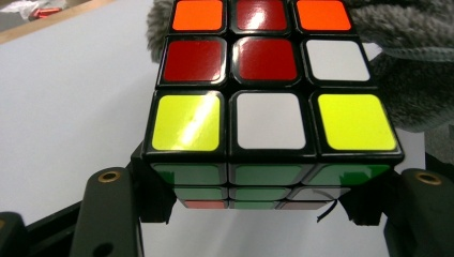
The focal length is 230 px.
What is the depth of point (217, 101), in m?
0.065
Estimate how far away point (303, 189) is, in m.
0.075
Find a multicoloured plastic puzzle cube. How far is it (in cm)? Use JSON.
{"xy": [270, 135], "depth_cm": 6.0}
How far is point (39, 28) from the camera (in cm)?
35.4
